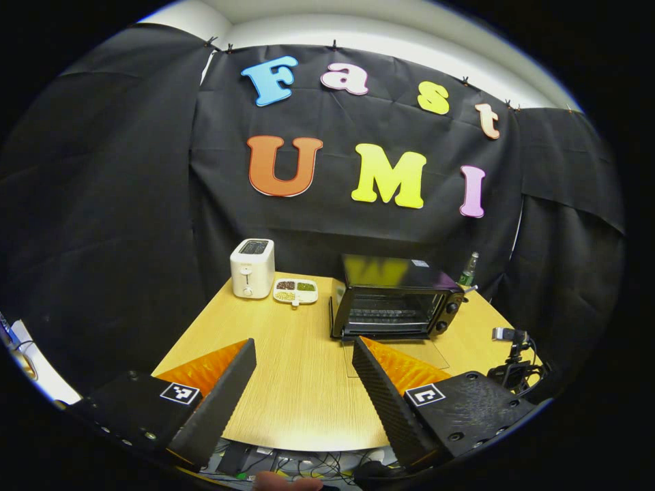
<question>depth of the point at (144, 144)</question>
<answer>Around 44.1 centimetres.</answer>
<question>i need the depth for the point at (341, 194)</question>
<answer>Estimated at 87.3 centimetres.</answer>
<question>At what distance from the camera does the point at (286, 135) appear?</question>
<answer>About 77.3 centimetres.</answer>
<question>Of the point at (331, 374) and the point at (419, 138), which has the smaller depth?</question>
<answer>Should be the point at (331, 374).</answer>
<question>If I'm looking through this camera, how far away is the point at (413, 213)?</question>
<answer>I'd say 91.6 centimetres.</answer>
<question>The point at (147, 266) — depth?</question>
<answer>Around 57.8 centimetres.</answer>
